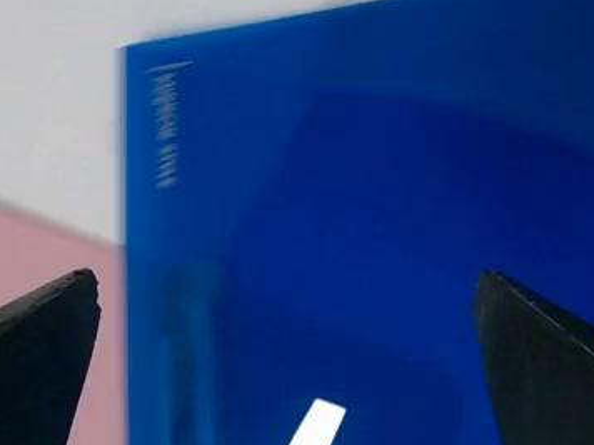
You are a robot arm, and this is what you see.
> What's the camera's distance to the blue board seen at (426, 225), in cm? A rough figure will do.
25 cm.
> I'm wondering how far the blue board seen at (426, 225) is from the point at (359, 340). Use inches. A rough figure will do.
2 in.
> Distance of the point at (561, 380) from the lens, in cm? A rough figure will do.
10 cm.
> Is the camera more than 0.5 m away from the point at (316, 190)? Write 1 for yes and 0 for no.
0
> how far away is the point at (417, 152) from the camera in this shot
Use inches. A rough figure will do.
10 in.
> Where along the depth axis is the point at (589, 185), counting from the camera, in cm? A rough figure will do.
22 cm.
